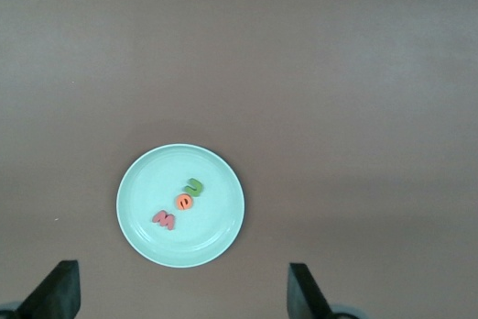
Q1. Report the distance the blue plate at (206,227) lies ahead of the fingertips along the gripper's heading. I need it in centimetres. Leave out the unit.
A1. 39.9

